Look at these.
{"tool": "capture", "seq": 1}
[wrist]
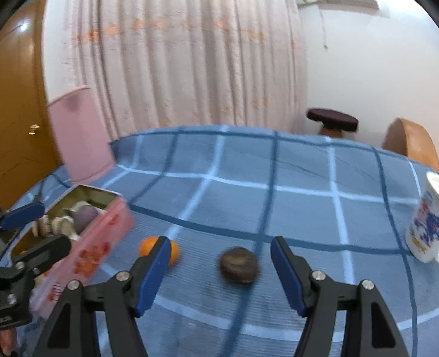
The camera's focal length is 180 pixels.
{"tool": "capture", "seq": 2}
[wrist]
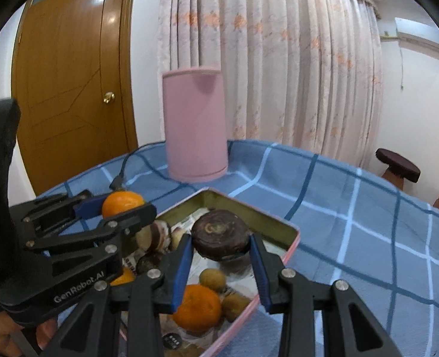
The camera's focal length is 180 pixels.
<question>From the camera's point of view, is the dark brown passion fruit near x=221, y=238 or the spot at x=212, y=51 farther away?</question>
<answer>The spot at x=212, y=51, I'd say.</answer>
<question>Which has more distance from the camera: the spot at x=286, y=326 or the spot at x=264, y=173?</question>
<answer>That's the spot at x=264, y=173.</answer>
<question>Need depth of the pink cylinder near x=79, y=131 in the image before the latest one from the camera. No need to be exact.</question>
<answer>Depth: 31 cm.</answer>
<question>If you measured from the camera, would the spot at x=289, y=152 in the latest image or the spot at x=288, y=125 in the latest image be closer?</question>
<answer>The spot at x=289, y=152 in the latest image, by the look of it.</answer>
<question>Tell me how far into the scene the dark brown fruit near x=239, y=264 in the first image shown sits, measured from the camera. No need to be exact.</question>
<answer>15 cm.</answer>
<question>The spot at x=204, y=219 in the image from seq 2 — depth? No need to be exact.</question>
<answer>Maybe 12 cm.</answer>
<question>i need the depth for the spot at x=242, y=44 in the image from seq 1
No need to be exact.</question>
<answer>Estimated at 124 cm.</answer>
